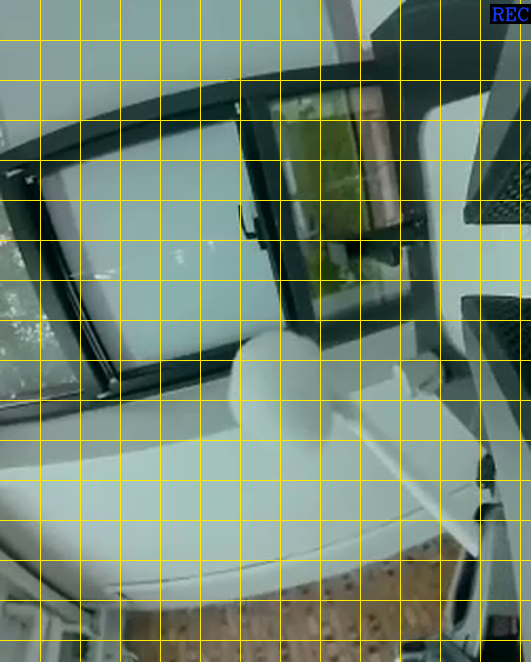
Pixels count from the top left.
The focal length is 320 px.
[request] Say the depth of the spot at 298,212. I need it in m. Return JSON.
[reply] {"estimate_m": 1.23}
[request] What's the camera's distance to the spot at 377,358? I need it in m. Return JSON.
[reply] {"estimate_m": 1.22}
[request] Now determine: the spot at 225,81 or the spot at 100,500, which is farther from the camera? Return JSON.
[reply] {"estimate": "spot at 100,500"}
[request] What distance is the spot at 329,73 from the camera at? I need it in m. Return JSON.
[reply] {"estimate_m": 0.92}
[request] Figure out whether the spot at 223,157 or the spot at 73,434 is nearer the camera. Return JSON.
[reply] {"estimate": "spot at 223,157"}
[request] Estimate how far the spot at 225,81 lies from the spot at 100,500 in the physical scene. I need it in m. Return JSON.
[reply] {"estimate_m": 1.70}
